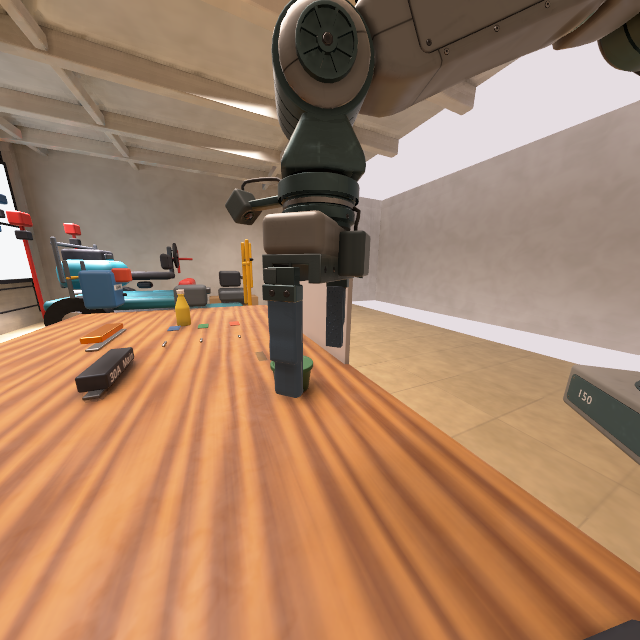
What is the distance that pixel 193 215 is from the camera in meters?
5.449

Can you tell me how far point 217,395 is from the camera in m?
0.478

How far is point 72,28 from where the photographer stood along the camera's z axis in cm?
215.9

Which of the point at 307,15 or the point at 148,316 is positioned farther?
the point at 148,316

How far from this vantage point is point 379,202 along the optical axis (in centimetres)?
747.6

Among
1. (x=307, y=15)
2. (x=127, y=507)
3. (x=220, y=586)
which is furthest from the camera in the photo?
(x=127, y=507)

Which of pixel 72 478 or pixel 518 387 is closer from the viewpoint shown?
pixel 72 478

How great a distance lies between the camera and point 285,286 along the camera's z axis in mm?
148

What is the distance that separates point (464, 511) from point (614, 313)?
5.115 meters

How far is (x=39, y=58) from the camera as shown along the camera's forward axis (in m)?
2.218

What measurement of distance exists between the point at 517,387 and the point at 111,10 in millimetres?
5051

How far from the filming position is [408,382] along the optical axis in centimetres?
228.2

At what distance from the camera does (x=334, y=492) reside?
27.5cm

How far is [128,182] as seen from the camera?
4852 mm

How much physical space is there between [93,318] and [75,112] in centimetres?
420.9

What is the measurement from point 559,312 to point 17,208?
9655 millimetres

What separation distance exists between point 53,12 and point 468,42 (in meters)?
3.998

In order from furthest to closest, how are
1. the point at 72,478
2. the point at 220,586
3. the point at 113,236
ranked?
the point at 113,236
the point at 72,478
the point at 220,586

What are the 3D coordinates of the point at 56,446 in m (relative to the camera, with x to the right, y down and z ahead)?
(-0.390, 0.187, 0.338)

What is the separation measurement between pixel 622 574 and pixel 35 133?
696.4 cm

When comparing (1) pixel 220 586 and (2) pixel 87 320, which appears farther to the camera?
(2) pixel 87 320

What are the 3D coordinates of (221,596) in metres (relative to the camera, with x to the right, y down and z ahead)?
(-0.081, 0.227, 0.187)

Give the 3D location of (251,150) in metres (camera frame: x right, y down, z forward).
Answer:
(-1.250, -3.092, 4.157)
